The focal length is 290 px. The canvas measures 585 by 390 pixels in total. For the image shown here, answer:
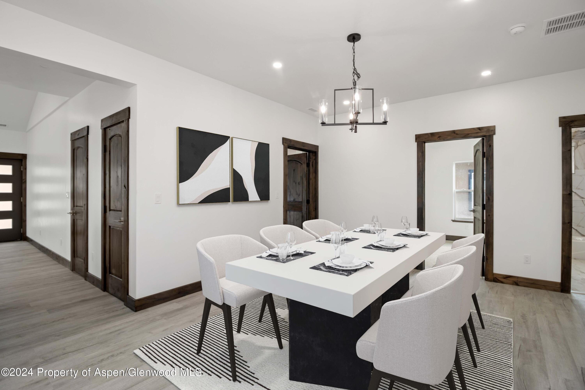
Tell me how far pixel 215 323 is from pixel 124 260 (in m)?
1.22

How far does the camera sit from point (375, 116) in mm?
4762

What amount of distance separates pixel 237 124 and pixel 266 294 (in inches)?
96.7

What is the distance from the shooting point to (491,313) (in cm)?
284

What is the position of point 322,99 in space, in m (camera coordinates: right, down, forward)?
(0.25, -0.81, 2.47)

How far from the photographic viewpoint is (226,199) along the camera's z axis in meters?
3.73

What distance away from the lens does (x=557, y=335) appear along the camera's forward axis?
2.39m

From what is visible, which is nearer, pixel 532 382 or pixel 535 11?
pixel 532 382

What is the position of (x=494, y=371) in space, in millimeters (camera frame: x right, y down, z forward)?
(1311, 1144, 1896)

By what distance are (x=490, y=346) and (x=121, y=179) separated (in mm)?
3678

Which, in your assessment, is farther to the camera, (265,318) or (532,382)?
(265,318)

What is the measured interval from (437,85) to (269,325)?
3576 mm

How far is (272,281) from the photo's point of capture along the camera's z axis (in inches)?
59.1

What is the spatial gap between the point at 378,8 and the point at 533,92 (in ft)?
8.86

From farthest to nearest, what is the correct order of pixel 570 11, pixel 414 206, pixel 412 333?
1. pixel 414 206
2. pixel 570 11
3. pixel 412 333

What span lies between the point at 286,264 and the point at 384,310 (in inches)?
26.4

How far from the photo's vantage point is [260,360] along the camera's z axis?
205 centimetres

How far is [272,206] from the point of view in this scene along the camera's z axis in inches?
177

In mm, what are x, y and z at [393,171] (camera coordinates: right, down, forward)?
(1599, -364, 4609)

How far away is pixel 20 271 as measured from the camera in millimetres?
4281

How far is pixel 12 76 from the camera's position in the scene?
11.6 ft

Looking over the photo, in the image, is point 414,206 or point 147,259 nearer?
point 147,259

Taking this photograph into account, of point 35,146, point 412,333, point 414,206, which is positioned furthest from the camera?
point 35,146
